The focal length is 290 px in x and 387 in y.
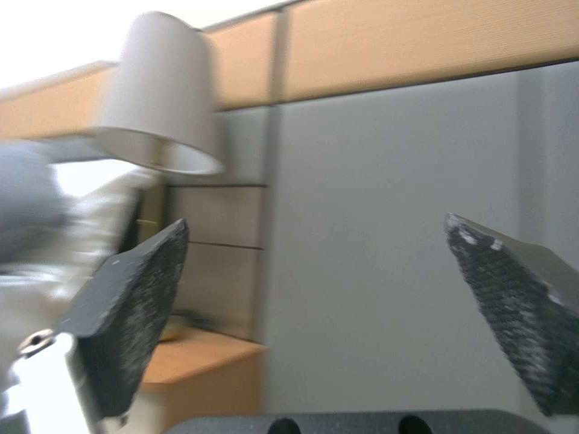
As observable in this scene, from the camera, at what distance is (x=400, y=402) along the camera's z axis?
532 mm

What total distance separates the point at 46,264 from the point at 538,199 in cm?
91.3

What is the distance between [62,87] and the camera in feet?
3.496

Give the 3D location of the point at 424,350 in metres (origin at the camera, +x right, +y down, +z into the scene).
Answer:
(0.238, 0.180, 0.516)

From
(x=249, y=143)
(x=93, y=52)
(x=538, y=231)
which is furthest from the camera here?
(x=93, y=52)

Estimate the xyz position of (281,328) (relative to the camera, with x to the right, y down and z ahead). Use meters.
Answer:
(-0.017, 0.185, 0.640)

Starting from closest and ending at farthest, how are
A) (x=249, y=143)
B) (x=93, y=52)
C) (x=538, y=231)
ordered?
(x=538, y=231)
(x=249, y=143)
(x=93, y=52)

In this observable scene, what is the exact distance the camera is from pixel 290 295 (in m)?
0.634

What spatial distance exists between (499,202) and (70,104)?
1.286 m

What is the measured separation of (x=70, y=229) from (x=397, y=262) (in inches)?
27.96

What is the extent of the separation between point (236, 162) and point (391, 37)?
0.394 meters

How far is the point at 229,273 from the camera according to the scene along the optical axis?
70.3 centimetres

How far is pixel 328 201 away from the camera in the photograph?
0.604 meters

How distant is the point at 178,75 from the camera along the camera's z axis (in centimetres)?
62.8

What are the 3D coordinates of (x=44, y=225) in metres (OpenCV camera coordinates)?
(-0.511, 0.015, 0.606)

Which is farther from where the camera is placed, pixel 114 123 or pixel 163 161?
pixel 163 161

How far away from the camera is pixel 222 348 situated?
62.1 centimetres

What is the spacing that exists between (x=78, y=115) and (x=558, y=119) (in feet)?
4.241

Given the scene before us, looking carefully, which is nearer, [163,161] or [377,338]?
[377,338]

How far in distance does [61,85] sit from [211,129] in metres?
0.762

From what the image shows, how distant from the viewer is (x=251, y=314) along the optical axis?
2.210 ft

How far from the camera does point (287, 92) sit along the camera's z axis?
66.1cm
